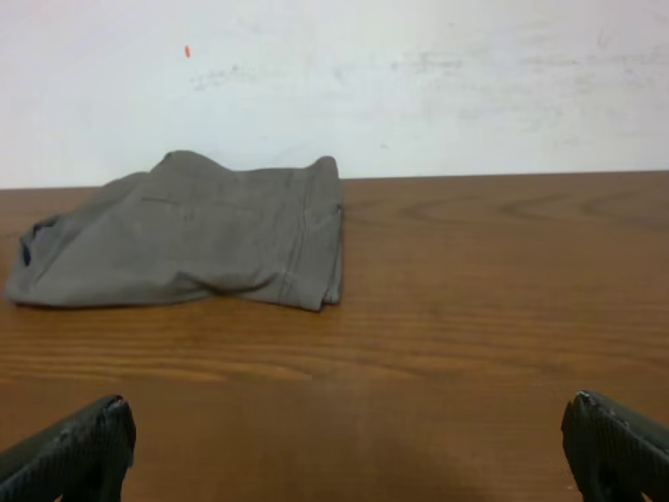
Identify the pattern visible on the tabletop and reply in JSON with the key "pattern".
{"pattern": "wood grain"}
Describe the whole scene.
A folded grey piece of clothing or cloth lies toward the back left of a brown wooden surface. Behind it is a white wall or board with some faint smudges and a small red mark. Two dark gripper fingers show at the bottom corners.
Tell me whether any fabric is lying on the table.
Yes, there is.
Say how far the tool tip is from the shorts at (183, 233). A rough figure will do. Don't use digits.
Three hundred eighty-three millimetres
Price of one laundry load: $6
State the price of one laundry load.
$6
